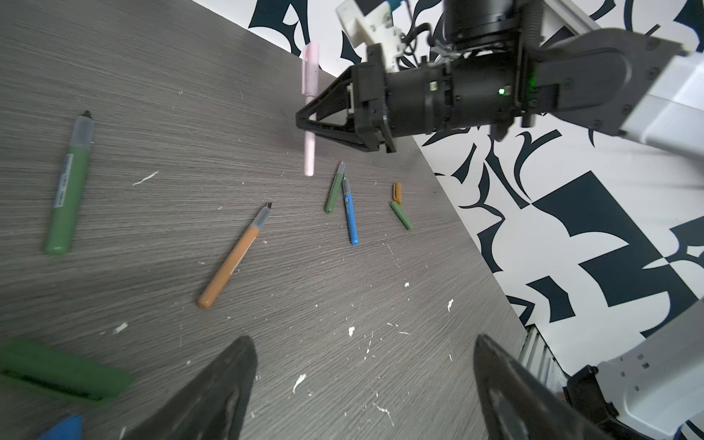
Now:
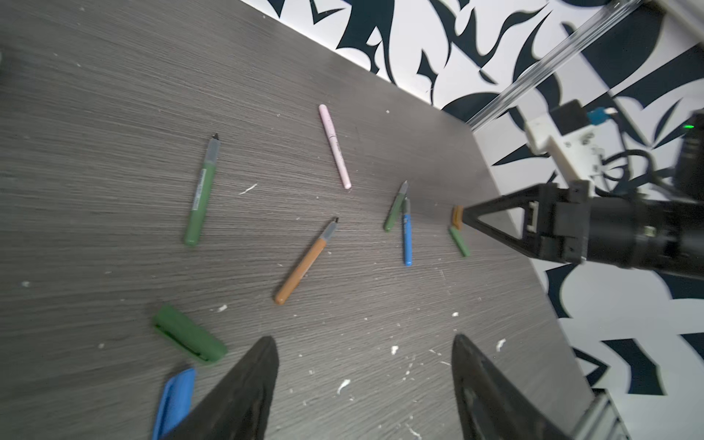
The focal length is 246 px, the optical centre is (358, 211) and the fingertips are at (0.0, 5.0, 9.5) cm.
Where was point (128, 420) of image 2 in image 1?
out of view
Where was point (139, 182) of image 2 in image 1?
out of view
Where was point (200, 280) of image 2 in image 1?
[79, 298]
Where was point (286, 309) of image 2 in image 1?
[216, 312]
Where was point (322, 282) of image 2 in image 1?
[259, 274]
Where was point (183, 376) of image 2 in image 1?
[60, 430]
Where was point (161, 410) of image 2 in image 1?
out of view
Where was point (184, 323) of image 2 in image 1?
[56, 359]
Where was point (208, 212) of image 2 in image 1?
[84, 210]
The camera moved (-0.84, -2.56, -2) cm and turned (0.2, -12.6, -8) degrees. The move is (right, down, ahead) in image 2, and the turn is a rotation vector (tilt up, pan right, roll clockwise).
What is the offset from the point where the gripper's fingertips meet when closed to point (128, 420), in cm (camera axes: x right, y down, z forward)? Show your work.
Match in image 1: out of view, so can't triangulate
Depth by eye ≈ 15.7 cm
Right of the camera ≈ -14.7 cm
Down from the camera ≈ 12.5 cm
Offset = (right, down, depth) - fingertips = (-14.7, 12.5, 15.7) - (0.0, 5.0, 9.5) = (-14.7, 7.5, 6.2) cm
Is that point where the fingertips would close? no
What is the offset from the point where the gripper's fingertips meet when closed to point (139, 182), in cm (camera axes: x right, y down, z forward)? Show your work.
Match in image 1: out of view, so can't triangulate
Depth by eye ≈ 21.6 cm
Right of the camera ≈ -19.3 cm
Down from the camera ≈ -2.4 cm
Offset = (right, down, depth) - fingertips = (-19.3, -2.4, 21.6) - (0.0, 5.0, 9.5) = (-19.3, -7.4, 12.1) cm
Is that point where the fingertips would close? no
